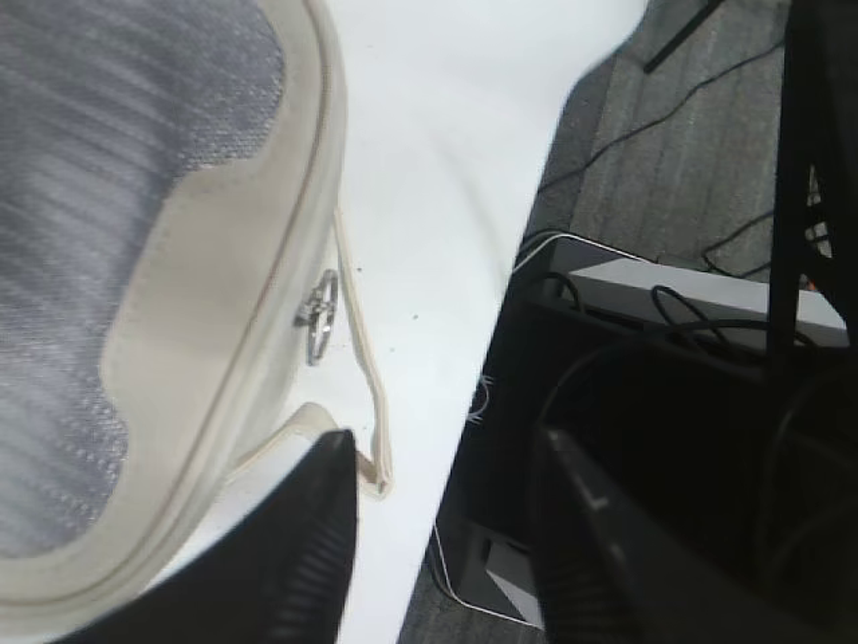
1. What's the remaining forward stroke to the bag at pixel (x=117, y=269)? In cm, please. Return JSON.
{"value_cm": 4.2}
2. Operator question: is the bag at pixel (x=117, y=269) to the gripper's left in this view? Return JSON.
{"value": true}
